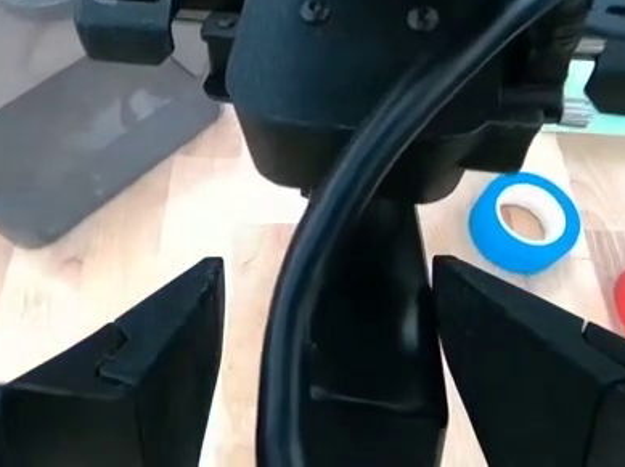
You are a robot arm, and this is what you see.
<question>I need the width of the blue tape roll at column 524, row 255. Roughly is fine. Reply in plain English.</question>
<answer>The blue tape roll at column 524, row 255 measures 0.06 meters across.</answer>
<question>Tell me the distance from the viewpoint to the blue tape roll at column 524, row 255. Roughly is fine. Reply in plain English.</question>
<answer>The z-distance from the camera to the blue tape roll at column 524, row 255 is 0.32 meters.</answer>
